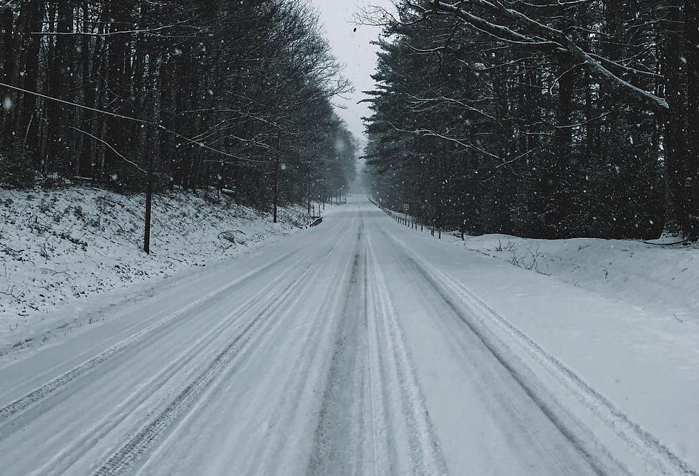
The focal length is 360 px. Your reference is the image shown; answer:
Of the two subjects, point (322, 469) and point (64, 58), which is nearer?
point (322, 469)

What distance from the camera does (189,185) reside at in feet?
74.6

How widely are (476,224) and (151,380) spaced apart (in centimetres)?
2366

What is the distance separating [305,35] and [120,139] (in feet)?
45.3

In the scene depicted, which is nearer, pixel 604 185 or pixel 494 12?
pixel 494 12

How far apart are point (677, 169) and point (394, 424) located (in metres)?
10.6

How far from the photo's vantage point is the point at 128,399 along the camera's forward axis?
3565mm

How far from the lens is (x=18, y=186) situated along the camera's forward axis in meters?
10.1

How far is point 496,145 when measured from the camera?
21.9m

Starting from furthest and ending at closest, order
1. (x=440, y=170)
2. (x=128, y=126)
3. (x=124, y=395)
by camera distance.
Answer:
(x=440, y=170), (x=128, y=126), (x=124, y=395)

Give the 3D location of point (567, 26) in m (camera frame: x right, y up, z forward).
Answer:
(7.04, 6.85, 11.65)

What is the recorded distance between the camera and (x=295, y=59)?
24.6 meters

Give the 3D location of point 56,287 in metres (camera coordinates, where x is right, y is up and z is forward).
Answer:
(-6.10, -1.04, 7.52)

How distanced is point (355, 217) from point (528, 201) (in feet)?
90.3

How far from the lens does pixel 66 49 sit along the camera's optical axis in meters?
13.1

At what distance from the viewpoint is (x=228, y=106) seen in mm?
21757

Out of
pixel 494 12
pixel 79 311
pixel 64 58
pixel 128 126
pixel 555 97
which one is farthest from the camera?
pixel 555 97

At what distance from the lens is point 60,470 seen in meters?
2.58

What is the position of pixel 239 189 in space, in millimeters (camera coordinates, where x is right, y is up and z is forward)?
(-8239, 3621, 26919)

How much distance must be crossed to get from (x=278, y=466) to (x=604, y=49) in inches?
674

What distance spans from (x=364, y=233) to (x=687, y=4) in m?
18.4

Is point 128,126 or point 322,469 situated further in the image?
point 128,126

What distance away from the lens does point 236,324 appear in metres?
5.91
